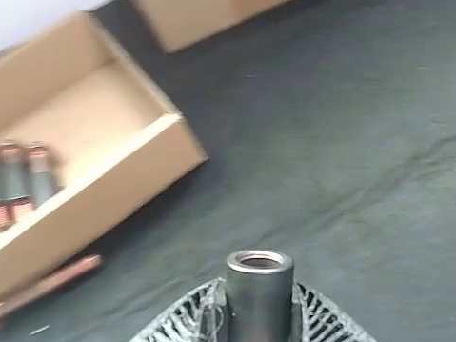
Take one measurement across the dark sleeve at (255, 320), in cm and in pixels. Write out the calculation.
Physical size ≈ 1.8 cm
Opposite edges: (228, 317), (291, 324)
Size in the image = √((291 − 228)² + (324 − 317)²) = 63 px
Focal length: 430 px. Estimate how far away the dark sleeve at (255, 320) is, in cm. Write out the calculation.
Depth = focal length × physical size / size in the image = 430 × 1.8 / 63 = 12.3 cm
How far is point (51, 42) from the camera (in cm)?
32.1
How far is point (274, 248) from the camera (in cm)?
24.6
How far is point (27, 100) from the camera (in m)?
0.336
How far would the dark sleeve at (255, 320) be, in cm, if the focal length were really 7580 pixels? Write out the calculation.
Depth = focal length × physical size / size in the image = 7580 × 1.8 / 63 = 216.6 cm
